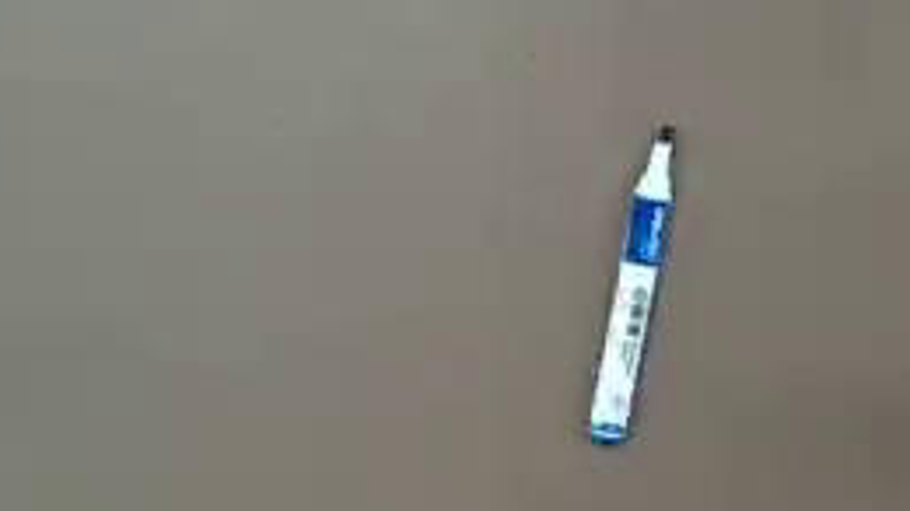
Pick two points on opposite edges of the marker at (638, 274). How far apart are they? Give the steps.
Real size ≈ 13.2 cm
Endpoints: (605, 441), (667, 132)
Size in the image = sqrt((667 - 605)^2 + (441 - 132)^2) = 315 px
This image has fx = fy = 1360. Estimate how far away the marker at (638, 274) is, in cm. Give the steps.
Distance from the camera = focal length * real size / size in the image = 1360 * 13.2 / 315 = 57.0 cm
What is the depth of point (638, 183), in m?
0.57
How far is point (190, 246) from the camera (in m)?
0.58
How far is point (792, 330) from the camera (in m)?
0.58
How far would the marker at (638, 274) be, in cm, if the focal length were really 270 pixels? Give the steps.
Distance from the camera = focal length * real size / size in the image = 270 * 13.2 / 315 = 11.3 cm
